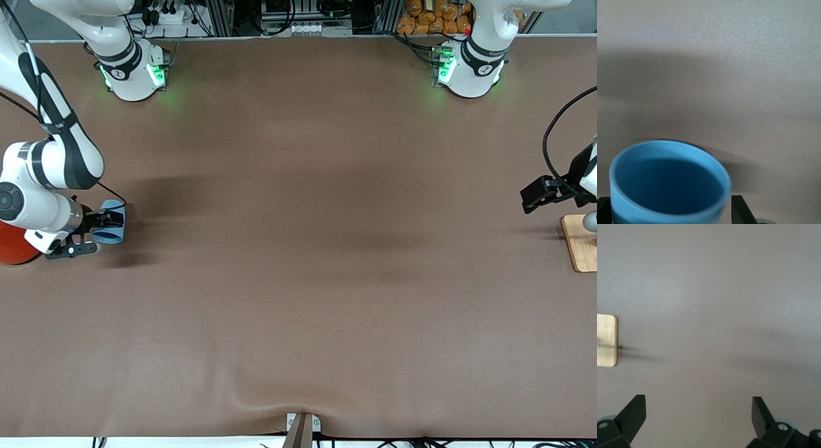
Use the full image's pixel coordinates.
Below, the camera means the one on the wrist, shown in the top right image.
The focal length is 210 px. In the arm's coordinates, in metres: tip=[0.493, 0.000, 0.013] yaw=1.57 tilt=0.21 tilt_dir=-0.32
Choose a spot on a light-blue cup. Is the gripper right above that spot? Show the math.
Light-blue cup: pixel (670, 197)
Where the gripper would land: (673, 191)
Gap right in the picture ≈ -0.003 m
Gap up in the picture ≈ -0.007 m
Picture right, in the arm's axes = (cos(yaw), sin(yaw)) = (cos(1.57), sin(1.57)) = (0.001, 1.000)
Picture up, in the arm's axes = (-sin(yaw), cos(yaw)) = (-1.000, 0.001)
Move = gap right × picture right + gap up × picture up = -0.003 × (0.001, 1.000) + (-0.007) × (-1.000, 0.001) = (0.007, -0.003) m
Goal = tip + move = (0.493, 0.000) + (0.007, -0.003) = (0.500, -0.003) m
Length of the move = √(0.007² + (-0.003)²) = 0.008 m
Lined up (within 0.02 m)? 0.008 < 0.02, so yes
